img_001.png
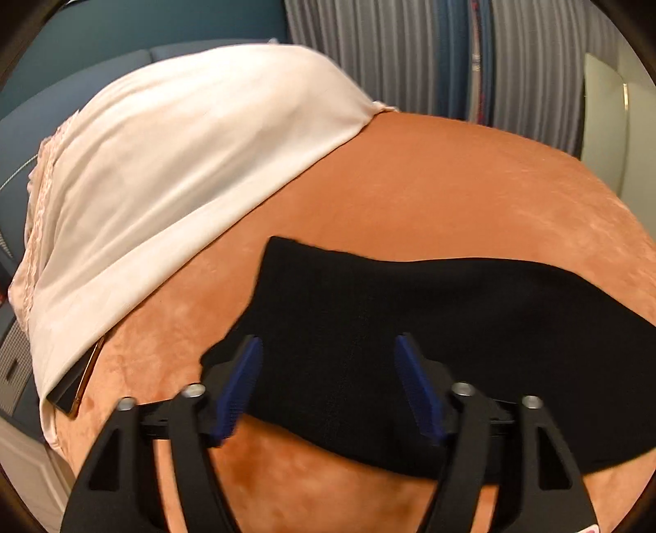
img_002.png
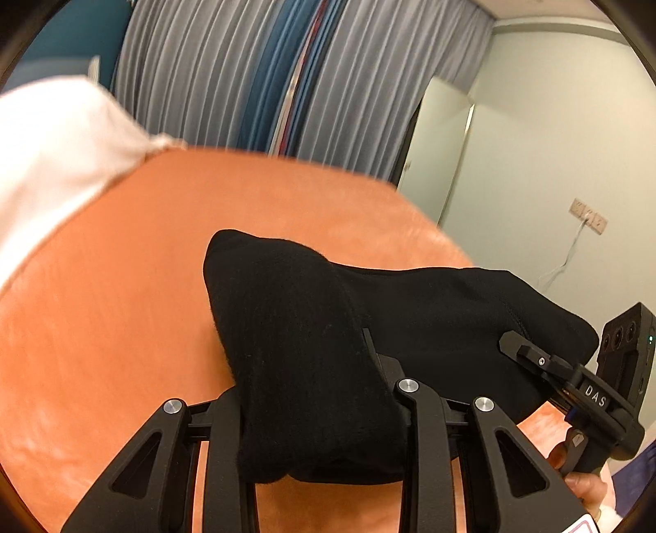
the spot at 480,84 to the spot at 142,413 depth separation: 1278mm
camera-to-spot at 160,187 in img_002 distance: 619mm
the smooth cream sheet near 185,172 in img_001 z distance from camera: 406mm
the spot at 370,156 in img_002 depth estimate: 1767mm
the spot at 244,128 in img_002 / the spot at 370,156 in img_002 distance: 951mm
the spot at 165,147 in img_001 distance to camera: 373mm
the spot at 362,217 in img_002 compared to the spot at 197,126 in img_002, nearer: the spot at 362,217 in img_002
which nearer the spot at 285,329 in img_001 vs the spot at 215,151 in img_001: the spot at 285,329 in img_001
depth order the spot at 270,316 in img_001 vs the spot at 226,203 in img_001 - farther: the spot at 226,203 in img_001
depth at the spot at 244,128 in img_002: 1519mm
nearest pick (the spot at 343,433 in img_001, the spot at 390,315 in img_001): the spot at 343,433 in img_001
